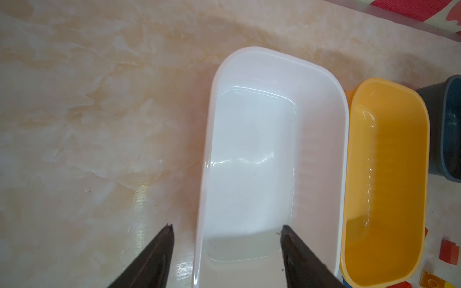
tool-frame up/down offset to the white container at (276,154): 0.029 m down
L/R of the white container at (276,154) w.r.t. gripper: Right
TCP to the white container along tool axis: 0.131 m
